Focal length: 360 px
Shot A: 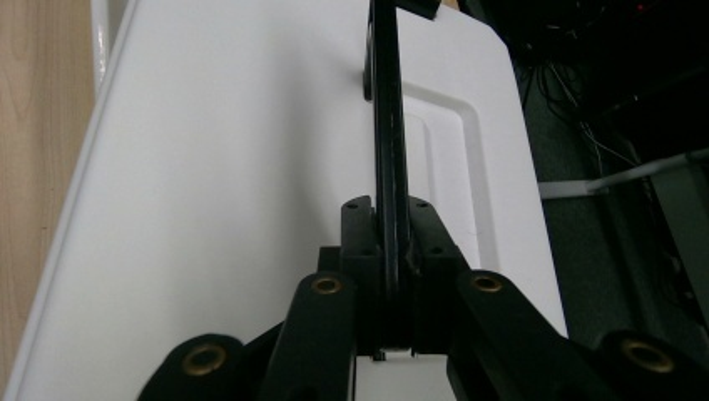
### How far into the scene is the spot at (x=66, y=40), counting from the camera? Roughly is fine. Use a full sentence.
The estimated depth of the spot at (x=66, y=40) from the camera is 1 foot.

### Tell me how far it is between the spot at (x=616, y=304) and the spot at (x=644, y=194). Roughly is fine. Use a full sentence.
The direct distance between the spot at (x=616, y=304) and the spot at (x=644, y=194) works out to 2 feet.

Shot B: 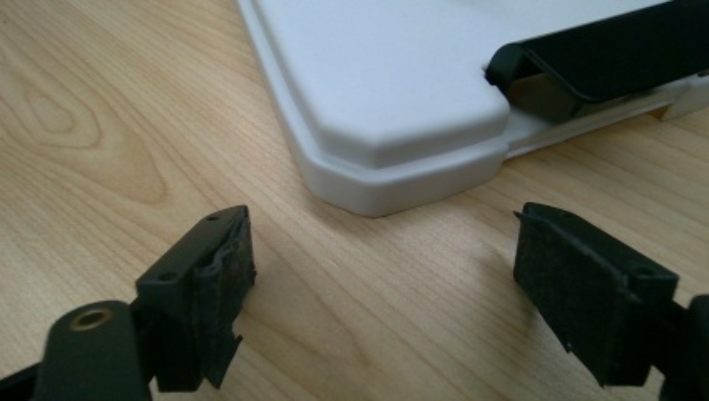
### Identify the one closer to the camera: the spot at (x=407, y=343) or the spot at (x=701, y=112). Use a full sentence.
Between the spot at (x=701, y=112) and the spot at (x=407, y=343), the nearer to the camera turns out to be the spot at (x=407, y=343).

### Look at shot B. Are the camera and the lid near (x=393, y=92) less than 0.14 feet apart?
no

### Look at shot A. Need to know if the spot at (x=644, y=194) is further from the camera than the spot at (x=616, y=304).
yes

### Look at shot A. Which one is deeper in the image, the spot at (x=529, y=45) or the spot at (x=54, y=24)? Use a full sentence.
Between the spot at (x=54, y=24) and the spot at (x=529, y=45), the greater distance from the camera belongs to the spot at (x=529, y=45).

